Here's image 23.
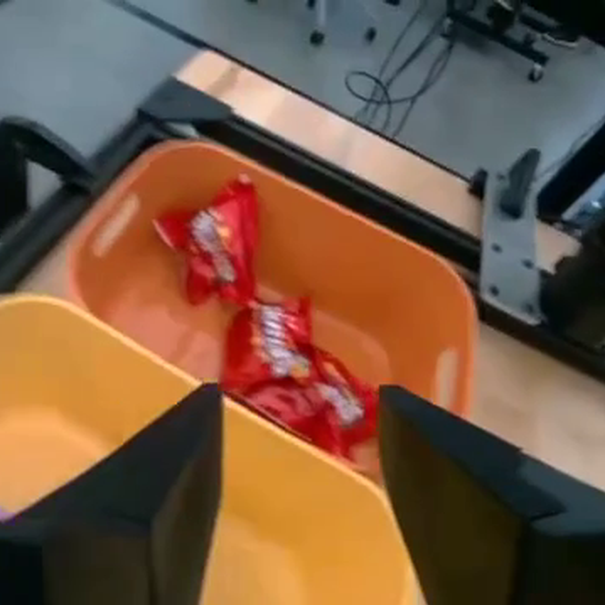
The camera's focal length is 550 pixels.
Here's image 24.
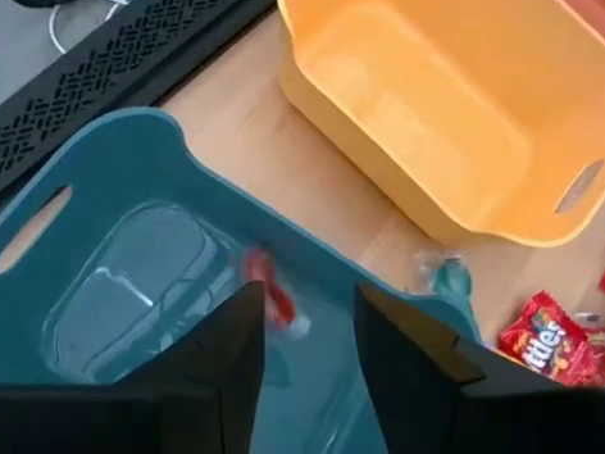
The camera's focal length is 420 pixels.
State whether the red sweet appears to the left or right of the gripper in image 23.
left
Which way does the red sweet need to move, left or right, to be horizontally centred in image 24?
left
